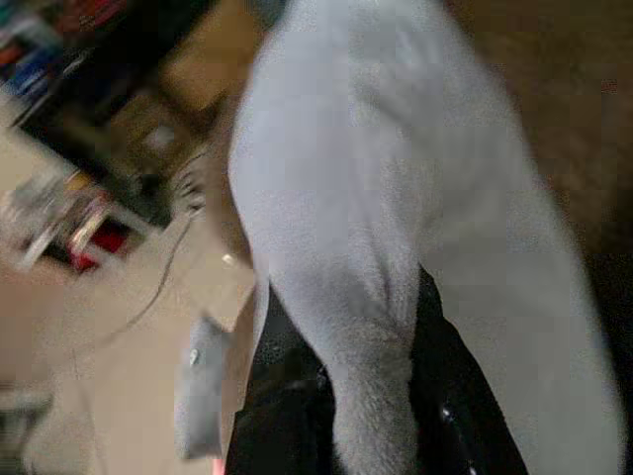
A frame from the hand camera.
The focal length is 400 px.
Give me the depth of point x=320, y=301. 62 mm
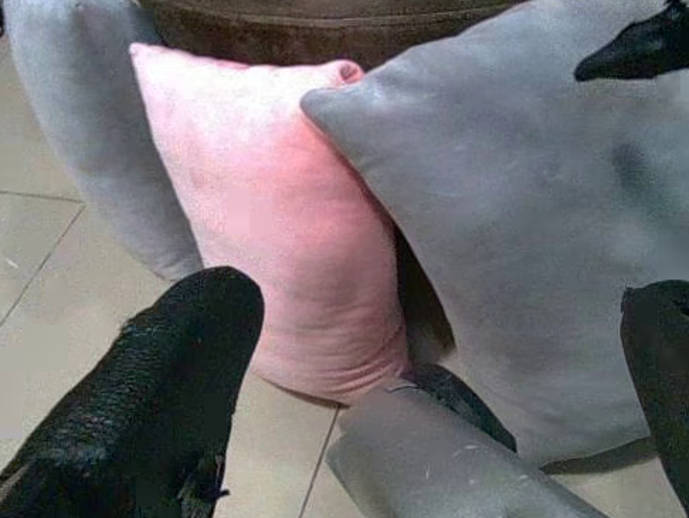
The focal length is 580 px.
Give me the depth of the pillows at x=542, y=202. 349 mm
